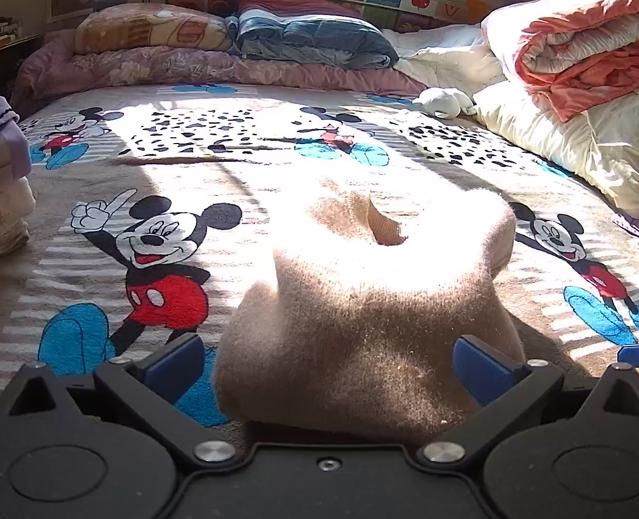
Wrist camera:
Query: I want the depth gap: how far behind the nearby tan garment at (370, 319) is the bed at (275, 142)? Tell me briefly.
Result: By about 20.0 inches.
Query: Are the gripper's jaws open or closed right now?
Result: The gripper is open, with its jaws spread wide apart.
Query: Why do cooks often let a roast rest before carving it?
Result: Resting lets the juices settle back into the meat so that less runs out when it is cut.
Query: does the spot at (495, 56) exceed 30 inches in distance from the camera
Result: yes
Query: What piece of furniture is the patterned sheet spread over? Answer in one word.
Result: Bed
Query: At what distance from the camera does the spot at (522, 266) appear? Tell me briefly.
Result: About 18.7 inches.
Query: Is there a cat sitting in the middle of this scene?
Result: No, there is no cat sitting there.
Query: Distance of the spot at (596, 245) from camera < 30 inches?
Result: yes
